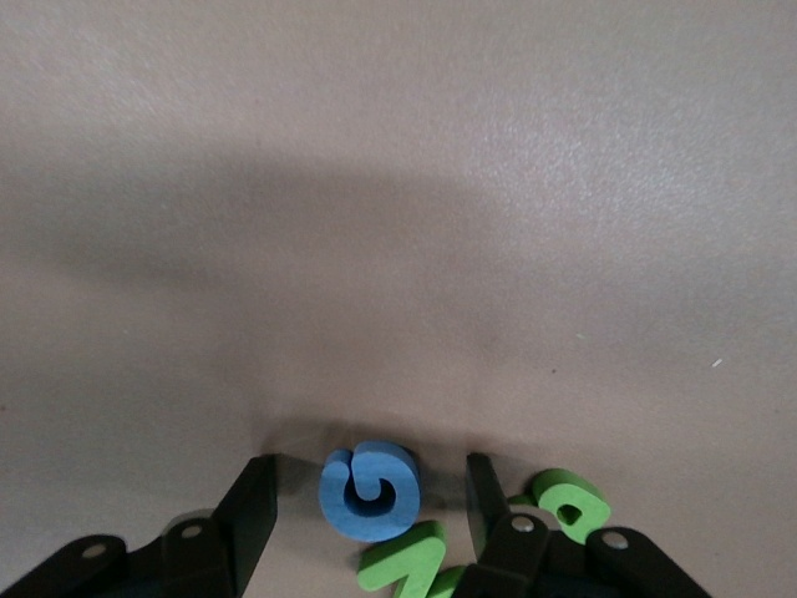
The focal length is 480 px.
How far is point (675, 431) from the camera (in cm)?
15.0
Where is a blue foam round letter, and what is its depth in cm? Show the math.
Pixel: (369, 491)
Edges: (319, 491), (419, 491)
Size in pixels = 419 - 319 = 100 px
True size: about 3.0 cm
Depth = focal length * true size / size in pixels = 480 * 3.0 / 100 = 14.4 cm
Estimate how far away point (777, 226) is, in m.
0.14
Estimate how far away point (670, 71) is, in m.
0.13
